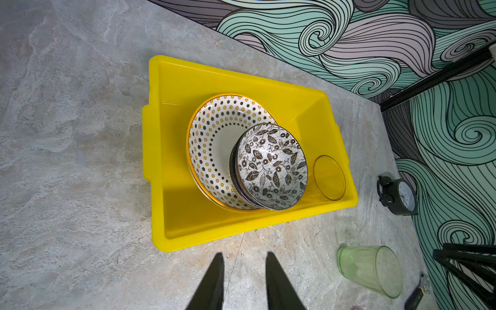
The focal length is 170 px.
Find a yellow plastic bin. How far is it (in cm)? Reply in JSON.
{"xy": [179, 200], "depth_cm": 28.8}
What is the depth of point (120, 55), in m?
0.323
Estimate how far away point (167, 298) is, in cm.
25.2
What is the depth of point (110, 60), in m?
0.312
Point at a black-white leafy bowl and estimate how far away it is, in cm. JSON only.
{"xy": [267, 162], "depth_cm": 29.6}
